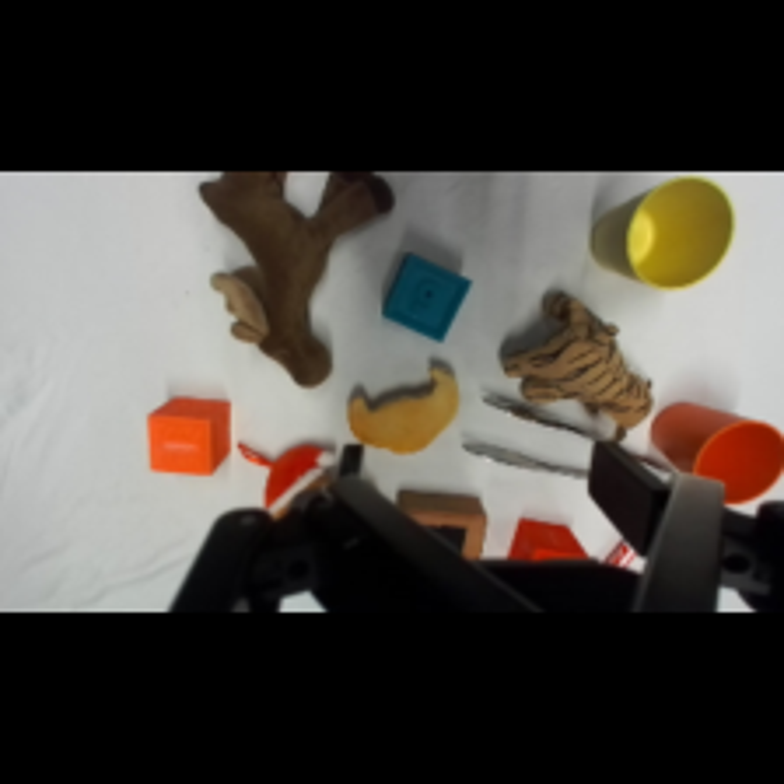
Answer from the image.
Query: Assess: is the teal-blue cube at (425, 299) too wide for a finger spread of 0.1 meters? Return JSON.
Result: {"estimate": false}
Query: Relative to where the teal-blue cube at (425, 299) is in the frame, is the orange cube at (187, 435) up or down? Return JSON.
Result: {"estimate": "down"}
Query: Would a person carrying the teal-blue cube at (425, 299) over to the orange cube at (187, 435) have to move it toward the right or the left side of the photo? Return JSON.
Result: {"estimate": "left"}
